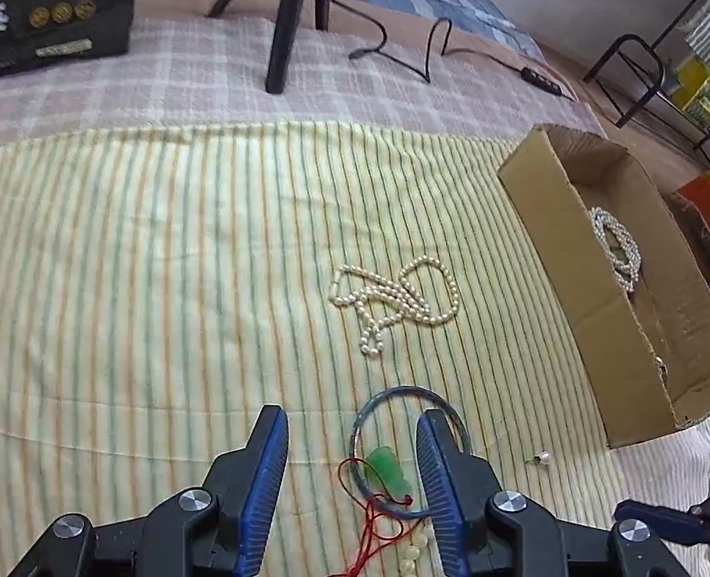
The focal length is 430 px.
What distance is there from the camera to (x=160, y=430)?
0.172 m

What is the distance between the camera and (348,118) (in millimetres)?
315

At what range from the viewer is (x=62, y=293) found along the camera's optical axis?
181 millimetres

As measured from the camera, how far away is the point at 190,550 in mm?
61

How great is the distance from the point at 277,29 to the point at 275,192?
15.3 centimetres

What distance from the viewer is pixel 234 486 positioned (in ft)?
0.259

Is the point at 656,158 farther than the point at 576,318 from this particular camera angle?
Yes

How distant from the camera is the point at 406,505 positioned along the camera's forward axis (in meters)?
0.193

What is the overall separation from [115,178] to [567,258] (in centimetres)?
30.9

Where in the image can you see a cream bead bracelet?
[421, 575]

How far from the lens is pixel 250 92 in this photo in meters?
0.301

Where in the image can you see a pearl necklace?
(394,300)

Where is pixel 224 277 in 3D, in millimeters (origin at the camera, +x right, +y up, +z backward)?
(-69, 7, -219)

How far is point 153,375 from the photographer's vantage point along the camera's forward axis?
18.2 centimetres

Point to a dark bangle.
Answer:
(404, 392)

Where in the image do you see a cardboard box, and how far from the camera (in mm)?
[577, 261], 278 mm

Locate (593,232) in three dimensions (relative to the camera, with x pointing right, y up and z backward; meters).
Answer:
(0.162, 0.040, -0.259)

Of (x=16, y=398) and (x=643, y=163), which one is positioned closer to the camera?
(x=16, y=398)

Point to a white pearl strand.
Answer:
(618, 243)

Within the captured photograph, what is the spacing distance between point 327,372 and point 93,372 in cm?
11.7

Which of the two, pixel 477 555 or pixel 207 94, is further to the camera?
pixel 207 94

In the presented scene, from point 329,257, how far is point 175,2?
33.5 centimetres
